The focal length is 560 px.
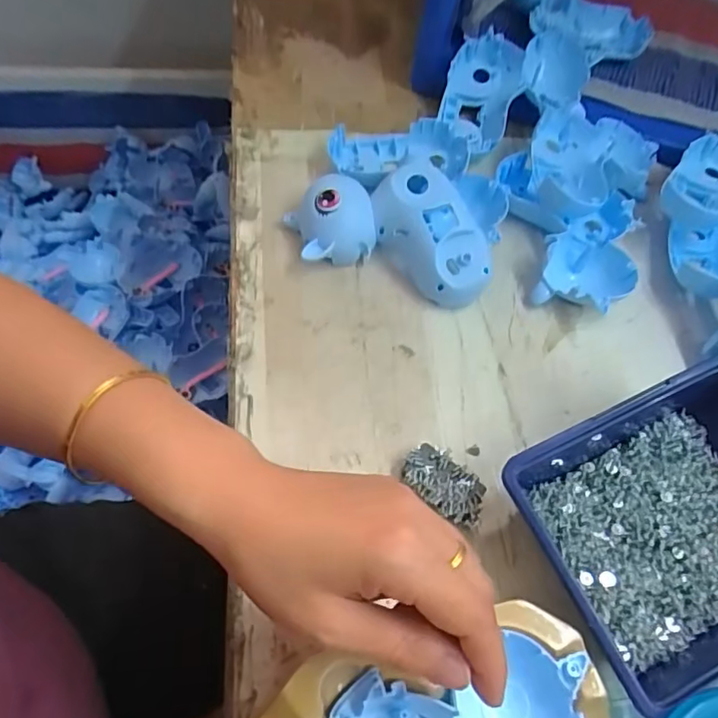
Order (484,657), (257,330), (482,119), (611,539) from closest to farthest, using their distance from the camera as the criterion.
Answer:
(484,657) < (611,539) < (257,330) < (482,119)

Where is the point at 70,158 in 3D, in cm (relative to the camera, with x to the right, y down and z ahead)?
(-54.3, -37.7, 109.0)

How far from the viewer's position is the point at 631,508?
0.343 m

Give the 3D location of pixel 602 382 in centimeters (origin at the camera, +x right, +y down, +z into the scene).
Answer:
(18.4, 1.8, 41.6)

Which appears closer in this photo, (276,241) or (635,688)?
(635,688)

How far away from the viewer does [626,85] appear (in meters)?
0.572

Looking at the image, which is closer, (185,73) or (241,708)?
(241,708)

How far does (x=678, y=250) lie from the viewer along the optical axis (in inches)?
18.94

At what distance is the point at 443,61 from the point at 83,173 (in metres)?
0.820

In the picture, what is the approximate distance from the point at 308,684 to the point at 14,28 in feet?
4.281

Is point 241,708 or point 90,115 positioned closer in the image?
point 241,708

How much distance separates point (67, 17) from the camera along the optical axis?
3.429 ft

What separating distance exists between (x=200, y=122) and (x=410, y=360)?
0.843 m

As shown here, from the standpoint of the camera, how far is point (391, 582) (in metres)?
0.202

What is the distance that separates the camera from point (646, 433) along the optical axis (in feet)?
1.156

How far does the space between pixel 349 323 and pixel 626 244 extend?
0.822 feet

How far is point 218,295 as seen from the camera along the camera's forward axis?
0.741m

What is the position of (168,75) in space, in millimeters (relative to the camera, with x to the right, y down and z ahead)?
(-331, -491, 1006)

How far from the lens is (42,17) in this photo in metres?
1.061

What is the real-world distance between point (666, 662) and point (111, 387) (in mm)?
320

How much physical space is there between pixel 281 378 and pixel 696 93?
53.2 centimetres

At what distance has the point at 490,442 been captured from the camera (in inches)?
14.95

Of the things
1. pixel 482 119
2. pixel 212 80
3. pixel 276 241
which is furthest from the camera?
pixel 212 80
